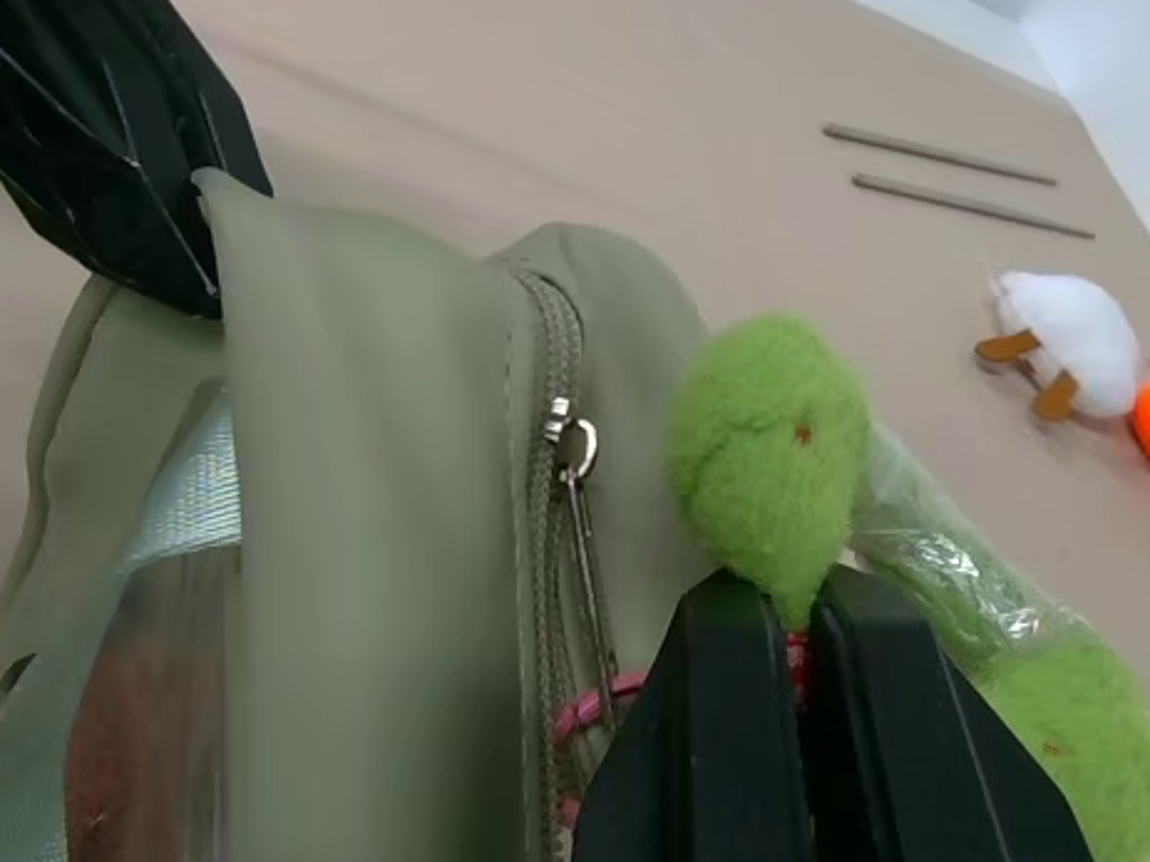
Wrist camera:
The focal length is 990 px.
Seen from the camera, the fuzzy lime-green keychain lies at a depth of 89 millimeters.
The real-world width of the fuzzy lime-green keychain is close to 19 millimeters.
